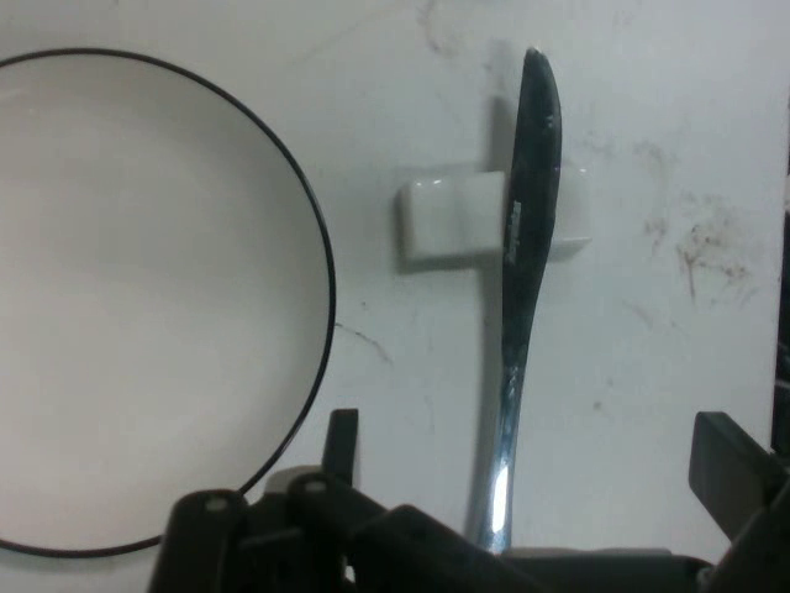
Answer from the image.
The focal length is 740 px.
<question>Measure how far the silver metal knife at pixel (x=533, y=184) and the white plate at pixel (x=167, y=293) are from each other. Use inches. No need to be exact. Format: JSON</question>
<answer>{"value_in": 6}</answer>
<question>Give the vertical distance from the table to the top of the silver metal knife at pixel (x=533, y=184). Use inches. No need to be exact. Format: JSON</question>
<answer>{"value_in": 1}</answer>
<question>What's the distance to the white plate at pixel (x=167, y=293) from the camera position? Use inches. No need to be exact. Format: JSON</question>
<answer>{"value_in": 11}</answer>
